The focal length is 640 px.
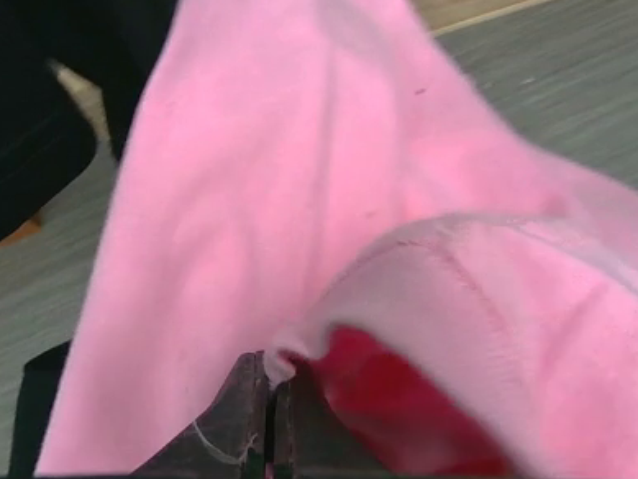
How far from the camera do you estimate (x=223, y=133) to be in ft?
0.592

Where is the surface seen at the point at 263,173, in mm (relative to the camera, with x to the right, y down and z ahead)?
(-16, -18, 184)

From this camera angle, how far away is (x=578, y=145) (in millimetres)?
346

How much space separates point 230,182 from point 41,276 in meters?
0.230

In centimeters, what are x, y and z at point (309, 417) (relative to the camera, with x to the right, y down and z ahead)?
(-0.2, 2.9, 10.4)

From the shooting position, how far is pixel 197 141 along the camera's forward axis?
0.577 ft

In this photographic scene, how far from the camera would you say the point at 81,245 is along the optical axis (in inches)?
14.34

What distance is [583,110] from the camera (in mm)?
352

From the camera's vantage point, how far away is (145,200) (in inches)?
6.50

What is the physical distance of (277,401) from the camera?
113mm

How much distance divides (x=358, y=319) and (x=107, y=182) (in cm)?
28.7

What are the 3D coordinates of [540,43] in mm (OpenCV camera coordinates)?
(120, -106, 368)

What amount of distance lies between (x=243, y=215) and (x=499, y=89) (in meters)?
0.231

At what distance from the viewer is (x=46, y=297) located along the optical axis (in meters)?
0.357

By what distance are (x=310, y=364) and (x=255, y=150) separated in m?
0.077

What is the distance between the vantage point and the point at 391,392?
5.54 inches
